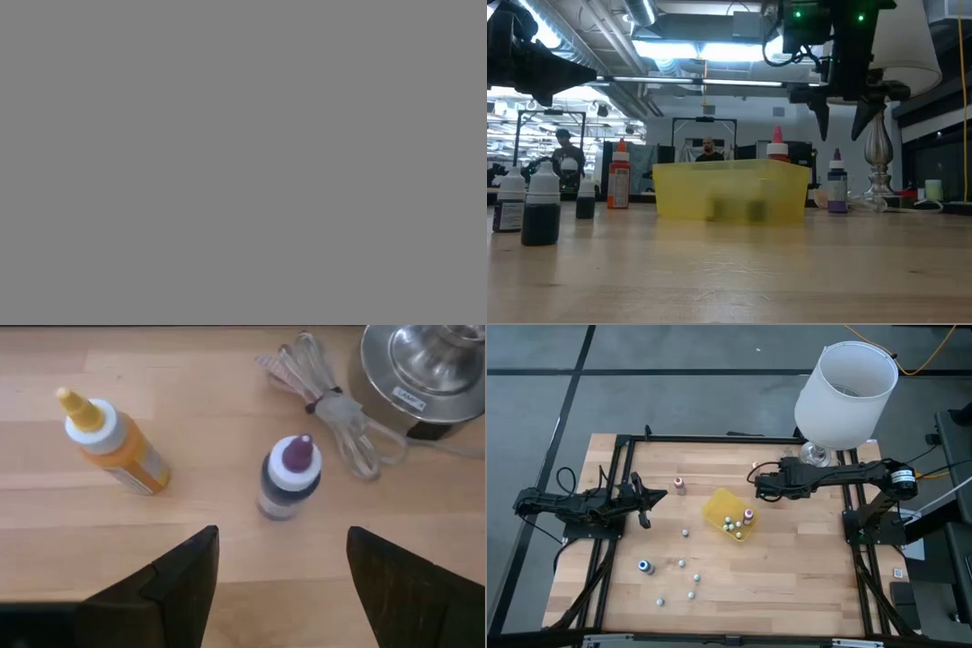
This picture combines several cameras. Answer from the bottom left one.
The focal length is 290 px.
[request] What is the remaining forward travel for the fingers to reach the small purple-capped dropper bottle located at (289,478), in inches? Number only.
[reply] 2
